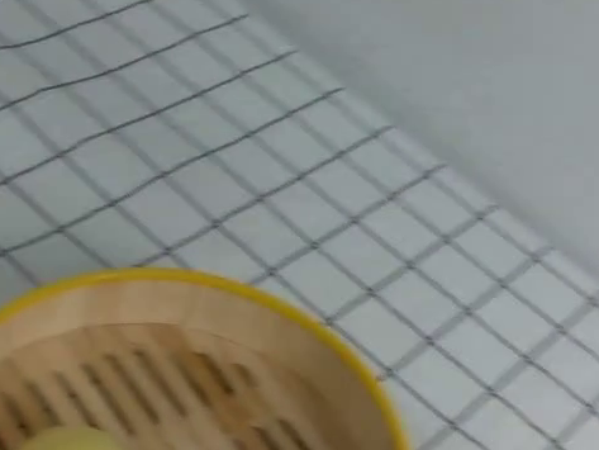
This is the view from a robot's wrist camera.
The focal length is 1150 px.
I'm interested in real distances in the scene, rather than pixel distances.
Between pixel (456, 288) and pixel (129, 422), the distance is 0.26 m.
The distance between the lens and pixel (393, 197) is 0.78 m.
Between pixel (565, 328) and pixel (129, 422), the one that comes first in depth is pixel (129, 422).
